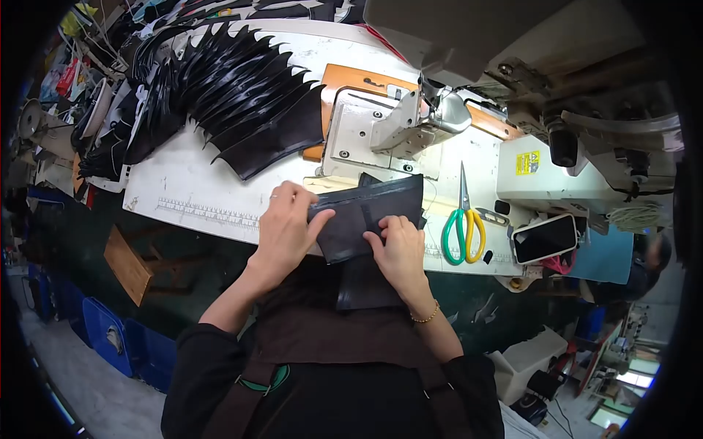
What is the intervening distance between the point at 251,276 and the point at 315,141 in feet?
0.76

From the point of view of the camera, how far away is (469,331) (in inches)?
47.41

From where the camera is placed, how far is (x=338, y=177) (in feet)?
1.22

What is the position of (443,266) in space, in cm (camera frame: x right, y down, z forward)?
(17.6, 9.3, 38.8)

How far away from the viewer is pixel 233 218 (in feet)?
1.14

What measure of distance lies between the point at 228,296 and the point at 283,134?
0.871 feet

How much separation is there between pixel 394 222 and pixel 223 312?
0.914 ft

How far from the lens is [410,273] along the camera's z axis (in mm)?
290

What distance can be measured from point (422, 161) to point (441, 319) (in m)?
0.27

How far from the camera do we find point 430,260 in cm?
38.6

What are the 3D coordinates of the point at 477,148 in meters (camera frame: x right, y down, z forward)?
(0.264, -0.140, 0.393)

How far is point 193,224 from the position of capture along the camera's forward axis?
1.092 ft

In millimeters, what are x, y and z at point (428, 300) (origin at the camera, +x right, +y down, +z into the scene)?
(116, 123, 298)

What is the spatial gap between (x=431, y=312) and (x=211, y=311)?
324 mm

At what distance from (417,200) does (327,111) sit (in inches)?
8.60

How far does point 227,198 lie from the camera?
1.140 feet

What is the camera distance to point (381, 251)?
32.1 centimetres

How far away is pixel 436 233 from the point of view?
39.0cm
